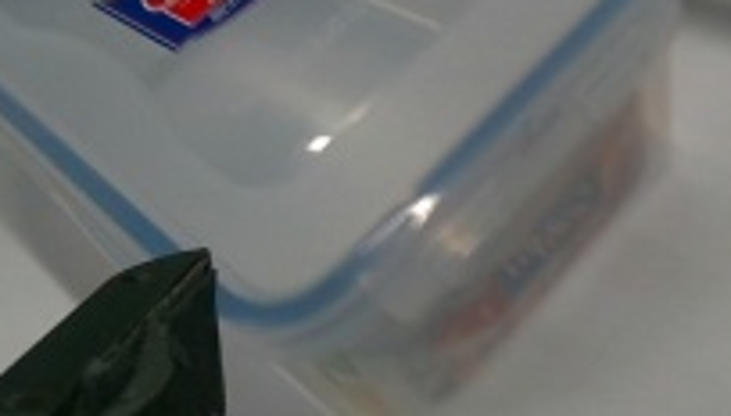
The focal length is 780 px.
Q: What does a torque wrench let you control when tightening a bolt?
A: How much torque is applied
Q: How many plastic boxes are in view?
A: One
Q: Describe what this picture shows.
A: A blurry close-up of a clear plastic box with a blue-edged lid on a pale surface, with a dark pointed object at the lower left.
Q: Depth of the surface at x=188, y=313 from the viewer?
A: 88mm.
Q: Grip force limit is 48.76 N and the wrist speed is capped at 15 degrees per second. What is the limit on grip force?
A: The grip force limit is 48.76 N.
